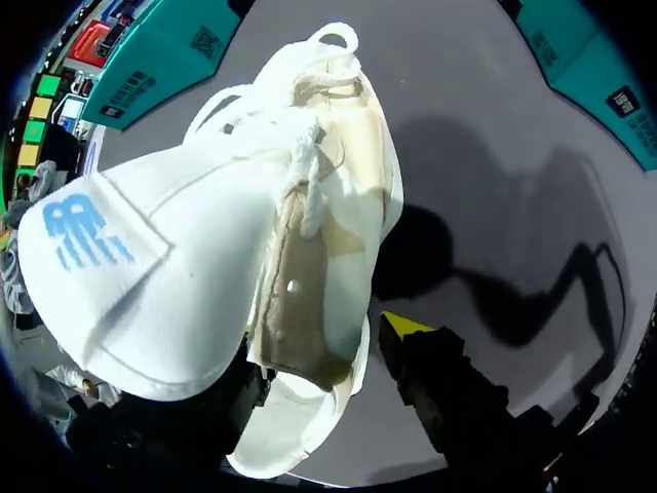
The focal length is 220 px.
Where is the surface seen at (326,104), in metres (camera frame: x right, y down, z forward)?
(-0.003, -0.063, 0.091)

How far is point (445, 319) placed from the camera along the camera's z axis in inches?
5.64

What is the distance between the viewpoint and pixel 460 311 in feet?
0.459

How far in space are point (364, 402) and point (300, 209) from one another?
7.66 inches

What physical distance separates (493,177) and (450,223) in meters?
0.054

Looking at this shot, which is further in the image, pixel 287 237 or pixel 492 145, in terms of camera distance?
pixel 492 145

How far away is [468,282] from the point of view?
0.138 metres

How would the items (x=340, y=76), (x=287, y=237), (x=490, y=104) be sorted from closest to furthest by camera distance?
(x=287, y=237) < (x=340, y=76) < (x=490, y=104)

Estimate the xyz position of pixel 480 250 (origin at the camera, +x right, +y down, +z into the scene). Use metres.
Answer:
(0.110, 0.010, 0.135)

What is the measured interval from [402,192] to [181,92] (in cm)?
34.1

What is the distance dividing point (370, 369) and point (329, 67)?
0.217 metres

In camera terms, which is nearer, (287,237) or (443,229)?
(287,237)

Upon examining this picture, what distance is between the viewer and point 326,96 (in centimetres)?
9.1

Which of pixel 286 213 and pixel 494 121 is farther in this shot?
pixel 494 121

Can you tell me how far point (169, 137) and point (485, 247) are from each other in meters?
0.380

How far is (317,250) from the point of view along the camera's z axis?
0.075m

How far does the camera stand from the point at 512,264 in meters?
0.127

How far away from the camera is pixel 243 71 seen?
0.595ft

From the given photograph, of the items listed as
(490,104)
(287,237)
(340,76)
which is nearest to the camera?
(287,237)

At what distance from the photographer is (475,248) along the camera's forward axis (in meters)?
0.136

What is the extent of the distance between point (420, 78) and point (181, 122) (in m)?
0.287

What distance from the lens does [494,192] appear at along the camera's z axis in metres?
0.130

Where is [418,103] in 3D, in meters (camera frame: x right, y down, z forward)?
(0.067, -0.106, 0.140)
